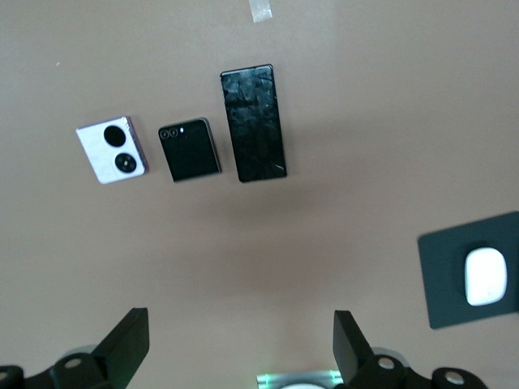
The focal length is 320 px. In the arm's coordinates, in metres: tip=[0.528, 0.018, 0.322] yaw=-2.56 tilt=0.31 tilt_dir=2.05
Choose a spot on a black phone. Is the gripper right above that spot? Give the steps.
Black phone: at (249, 88)
Where the gripper would land: (261, 156)
Error right in the image ~ -0.015 m
Error up in the image ~ 0.092 m
Image right, in the arm's axes = (cos(yaw), sin(yaw)) = (cos(-2.56), sin(-2.56)) = (-0.836, -0.549)
Image up, in the arm's axes = (-sin(yaw), cos(yaw)) = (0.549, -0.836)
Move = error right * image right + error up * image up = -0.015 * (-0.836, -0.549) + 0.092 * (0.549, -0.836) = (0.063, -0.069) m
Target = tip + move = (0.528, 0.018) + (0.063, -0.069) = (0.591, -0.051) m
Distance to move = sqrt(0.063**2 + (-0.069)**2) = 0.093 m
Lined up (within 0.02 m)? 0.093 >= 0.02, so no
